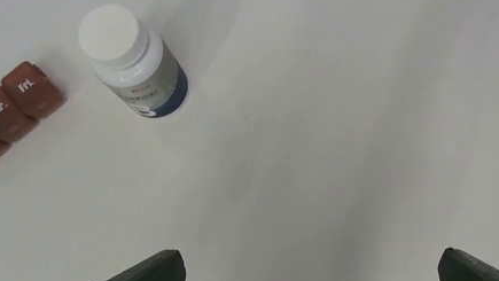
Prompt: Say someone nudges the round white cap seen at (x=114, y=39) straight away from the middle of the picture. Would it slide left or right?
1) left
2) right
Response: 1)

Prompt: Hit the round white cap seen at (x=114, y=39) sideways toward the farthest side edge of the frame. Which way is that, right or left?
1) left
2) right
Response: 2)

